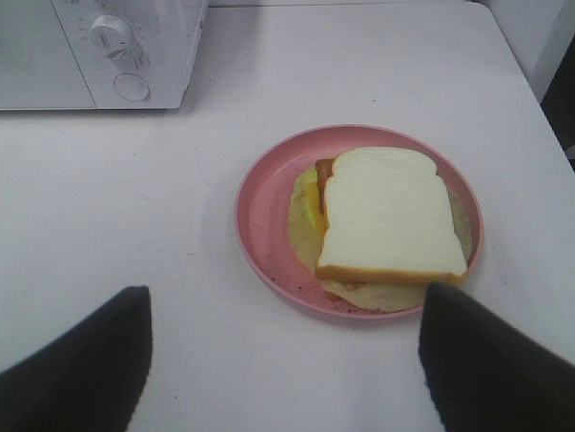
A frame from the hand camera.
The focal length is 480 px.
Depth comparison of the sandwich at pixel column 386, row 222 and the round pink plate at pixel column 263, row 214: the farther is the round pink plate.
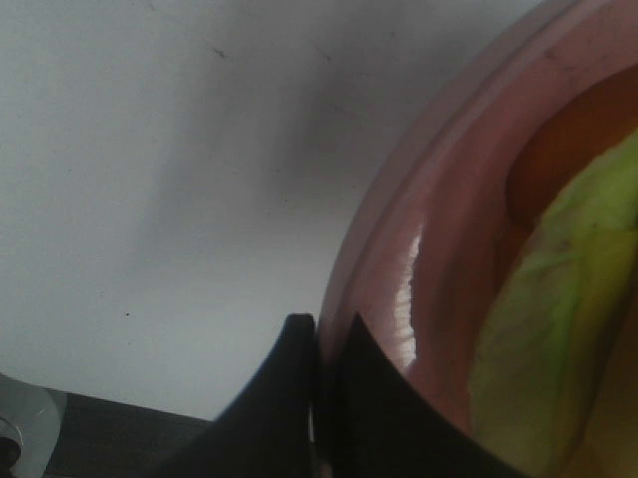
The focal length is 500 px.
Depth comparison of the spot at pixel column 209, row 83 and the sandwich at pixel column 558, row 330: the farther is the spot at pixel column 209, row 83.
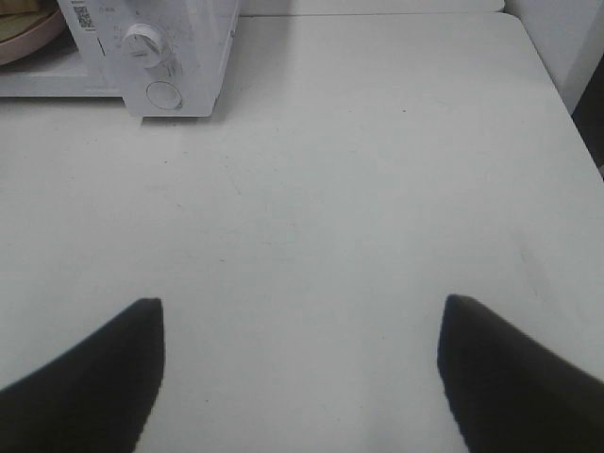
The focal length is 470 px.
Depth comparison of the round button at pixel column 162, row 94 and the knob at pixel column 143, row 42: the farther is the round button.
